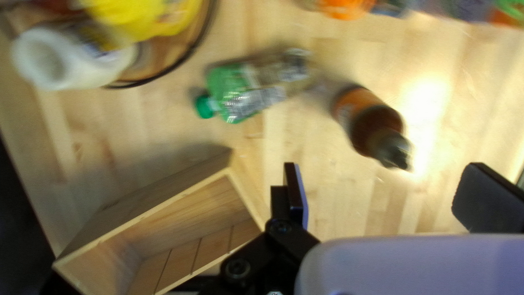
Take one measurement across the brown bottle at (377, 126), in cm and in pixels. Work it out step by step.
Physical span ≈ 5.4 cm
Edge pixels: (357, 152), (391, 108)
Span in the image = √((391 − 357)² + (152 − 108)²) = 56 px
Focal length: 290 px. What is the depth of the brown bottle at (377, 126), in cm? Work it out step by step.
Depth = focal length × physical span / span in the image = 290 × 5.4 / 56 = 28.0 cm
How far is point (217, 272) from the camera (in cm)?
55.0
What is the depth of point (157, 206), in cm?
37.0
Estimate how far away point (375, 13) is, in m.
0.334
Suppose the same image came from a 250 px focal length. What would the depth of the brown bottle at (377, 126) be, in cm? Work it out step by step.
Depth = focal length × physical span / span in the image = 250 × 5.4 / 56 = 24.1 cm
